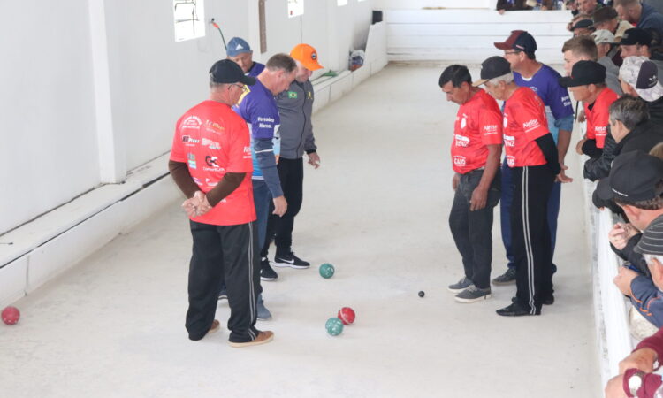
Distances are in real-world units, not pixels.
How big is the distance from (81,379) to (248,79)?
174cm

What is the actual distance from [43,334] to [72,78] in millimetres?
2187

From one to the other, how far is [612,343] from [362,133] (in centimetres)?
713

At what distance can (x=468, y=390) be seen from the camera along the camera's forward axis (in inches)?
154

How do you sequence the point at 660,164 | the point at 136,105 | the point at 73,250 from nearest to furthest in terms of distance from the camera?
the point at 660,164 → the point at 73,250 → the point at 136,105

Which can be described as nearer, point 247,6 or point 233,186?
point 233,186

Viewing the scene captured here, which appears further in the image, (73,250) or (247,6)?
(247,6)

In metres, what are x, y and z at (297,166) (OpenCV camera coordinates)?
(-0.23, -0.22, 5.38)

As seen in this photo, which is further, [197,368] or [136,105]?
[136,105]

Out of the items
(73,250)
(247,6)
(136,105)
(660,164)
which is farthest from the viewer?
(247,6)

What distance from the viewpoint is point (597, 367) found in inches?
162

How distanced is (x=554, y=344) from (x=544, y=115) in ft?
4.20

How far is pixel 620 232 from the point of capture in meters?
3.14

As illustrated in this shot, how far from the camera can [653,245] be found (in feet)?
8.43

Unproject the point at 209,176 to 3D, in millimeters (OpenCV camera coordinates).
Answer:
(-620, -114, 4023)

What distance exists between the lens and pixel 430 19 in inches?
680

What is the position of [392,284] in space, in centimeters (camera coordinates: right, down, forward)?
(40, 57, 530)

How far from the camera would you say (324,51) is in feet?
44.0

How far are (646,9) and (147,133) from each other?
491 centimetres

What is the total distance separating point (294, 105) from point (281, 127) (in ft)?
0.56

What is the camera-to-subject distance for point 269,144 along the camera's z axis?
457 centimetres

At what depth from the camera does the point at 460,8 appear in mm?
17938

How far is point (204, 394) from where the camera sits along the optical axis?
3.88 meters
